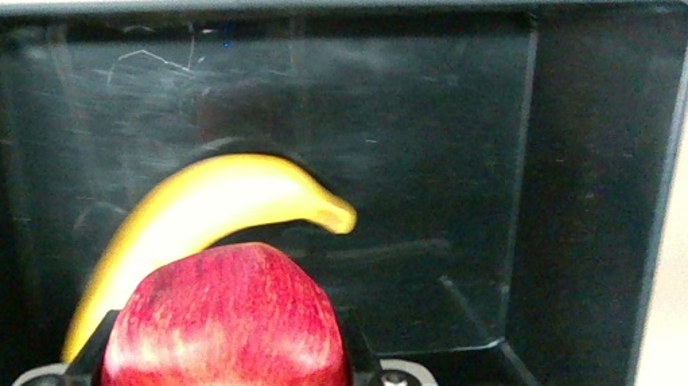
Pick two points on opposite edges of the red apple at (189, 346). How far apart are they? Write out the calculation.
Physical span ≈ 5.8 cm
Edges: (105, 346), (344, 346)
Span in pixels = 344 − 105 = 239 px
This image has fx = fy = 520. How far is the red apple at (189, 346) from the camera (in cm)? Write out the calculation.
Depth = focal length × physical span ÷ span in pixels = 520 × 5.8 ÷ 239 = 12.6 cm
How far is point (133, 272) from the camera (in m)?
0.27
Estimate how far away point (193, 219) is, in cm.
27.0
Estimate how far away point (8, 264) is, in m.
0.29
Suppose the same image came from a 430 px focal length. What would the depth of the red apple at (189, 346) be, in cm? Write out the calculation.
Depth = focal length × physical span ÷ span in pixels = 430 × 5.8 ÷ 239 = 10.4 cm
